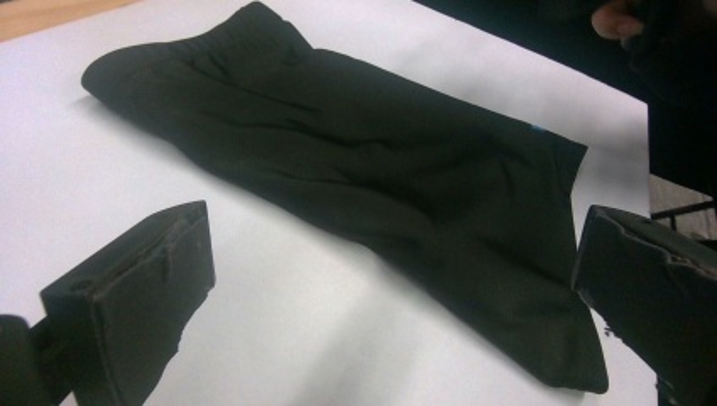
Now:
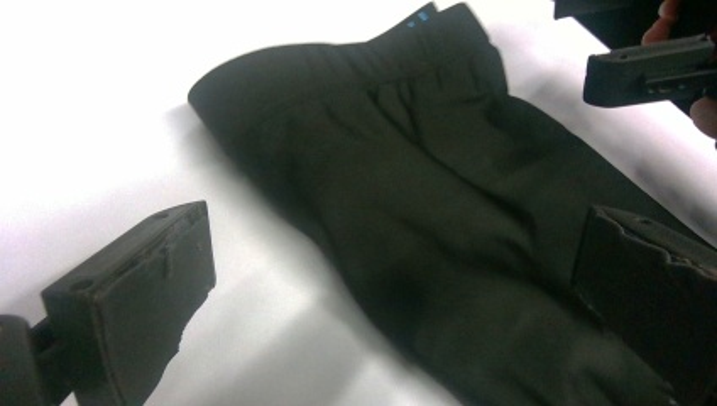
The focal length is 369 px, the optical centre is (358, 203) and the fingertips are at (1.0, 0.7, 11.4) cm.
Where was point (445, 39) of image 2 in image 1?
[246, 25]
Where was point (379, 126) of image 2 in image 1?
[196, 75]
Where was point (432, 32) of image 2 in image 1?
[236, 23]
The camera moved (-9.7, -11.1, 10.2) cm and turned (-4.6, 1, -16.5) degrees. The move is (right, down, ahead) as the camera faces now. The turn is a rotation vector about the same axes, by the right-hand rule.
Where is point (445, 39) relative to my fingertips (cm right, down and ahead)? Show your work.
Match in image 1: (246, 25)
Lens distortion: small
Corrected for the turn = (246, 25) rotated by (4.6, -1, 16.5) degrees = (296, -41)
Disparity in x = 296 − 445 = -149 px
Pixels from centre = 296 − 358 = -62 px
Depth = (focal length × move right − pixels from centre × move ahead) / disparity = (369 × (-9.7) − (-62) × 10.2) / (-149) = (-3579.3 − (-632.4)) / (-149) = -2946.9 / (-149) = 19.8 cm
Right of the camera = (x − centre x) × depth / focal length = (445 − 358) × 19.8 / 369 = 4.7 cm
Down from the camera = (y − centre y) × depth / focal length = (39 − 203) × 19.8 / 369 = -8.8 cm
From the fingertips = (right, down, depth) − fingertips = (4.7, -8.8, 19.8) − (1.0, 0.7, 11.4) = (3.7, -9.5, 8.4) cm
Would closing now pinch that exact spot? no
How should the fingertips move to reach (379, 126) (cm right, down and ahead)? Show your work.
Match in image 1: (196, 75)
Lens distortion: small
Corrected for the turn = (196, 75) rotated by (4.6, -1, 16.5) degrees = (232, -4)
Disparity in x = 232 − 379 = -147 px
Pixels from centre = 232 − 358 = -126 px
Depth = (focal length × move right − pixels from centre × move ahead) / disparity = (369 × (-9.7) − (-126) × 10.2) / (-147) = (-3579.3 − (-1285.2)) / (-147) = -2294.1 / (-147) = 15.6 cm
Right of the camera = (x − centre x) × depth / focal length = (379 − 358) × 15.6 / 369 = 0.9 cm
Down from the camera = (y − centre y) × depth / focal length = (126 − 203) × 15.6 / 369 = -3.3 cm
From the fingertips = (right, down, depth) − fingertips = (0.9, -3.3, 15.6) − (1.0, 0.7, 11.4) = (-0.1, -4.0, 4.2) cm
Would closing now pinch that exact spot? no
